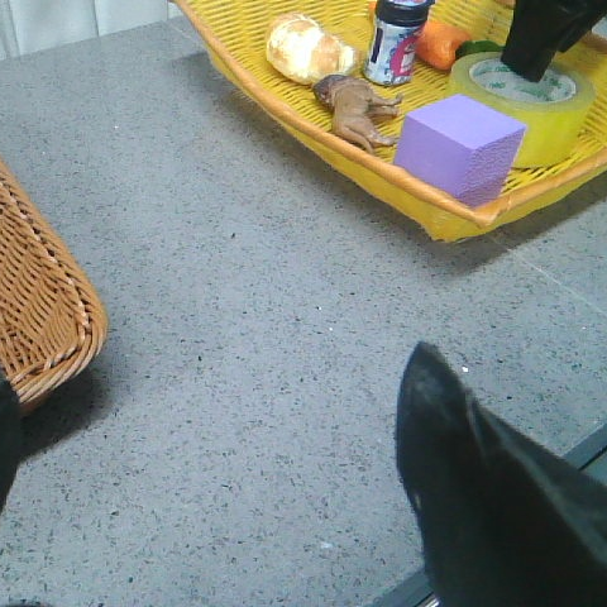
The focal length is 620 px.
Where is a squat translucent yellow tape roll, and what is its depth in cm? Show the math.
Location: (553, 106)
Opposite edges: (450, 78), (578, 133)
Size in the image = √((578 - 450)² + (133 - 78)²) = 139 px
Actual size ≈ 10.7 cm
Distance = focal length · actual size / size in the image = 620 · 10.7 / 139 = 47.7 cm
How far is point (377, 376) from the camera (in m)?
0.360
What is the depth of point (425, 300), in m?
0.405
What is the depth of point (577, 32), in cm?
47.5
